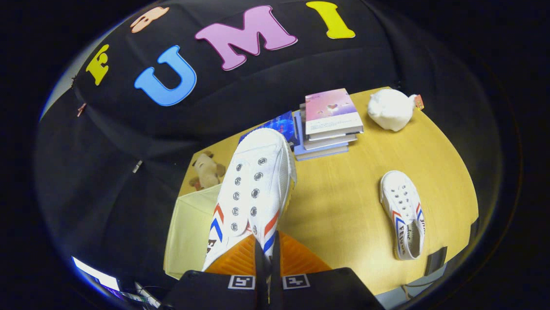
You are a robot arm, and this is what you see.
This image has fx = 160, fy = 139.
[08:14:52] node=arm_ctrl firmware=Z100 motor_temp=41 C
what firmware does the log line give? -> the firmware is Z100.
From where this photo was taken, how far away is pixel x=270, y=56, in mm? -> 581
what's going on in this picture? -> a fisheye view from a gripper shows a white shoe held up close, with another shoe, some books and a few other items on a wooden table and colorful letters on a dark backdrop.
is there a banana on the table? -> no, there isn't
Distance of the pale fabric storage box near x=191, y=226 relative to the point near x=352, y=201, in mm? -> 449
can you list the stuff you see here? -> two white shoes, a stack of books, a white plush-looking thing, a brown soft toy, a pale box, a wooden table, colorful letters, a gripper
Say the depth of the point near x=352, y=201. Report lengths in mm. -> 340
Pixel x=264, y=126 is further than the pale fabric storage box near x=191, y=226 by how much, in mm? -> 263
